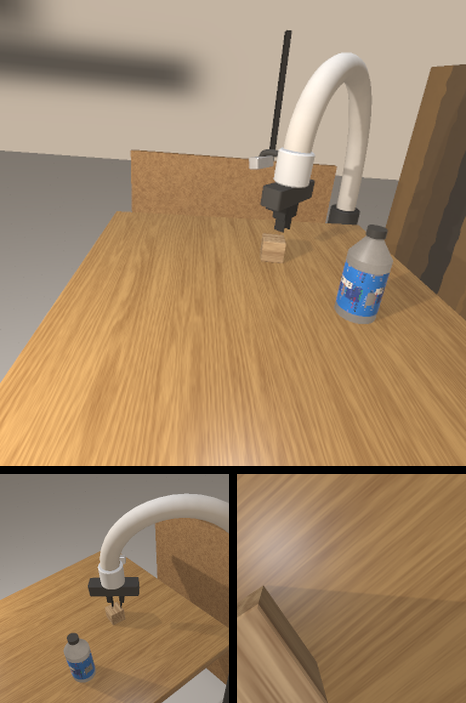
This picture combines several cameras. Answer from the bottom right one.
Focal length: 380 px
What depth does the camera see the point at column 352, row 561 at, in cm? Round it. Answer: 19 centimetres
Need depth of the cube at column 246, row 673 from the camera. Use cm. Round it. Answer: 14 centimetres
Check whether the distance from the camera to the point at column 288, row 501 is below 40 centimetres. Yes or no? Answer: Yes
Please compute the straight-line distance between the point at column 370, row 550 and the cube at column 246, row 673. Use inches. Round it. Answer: 3 inches
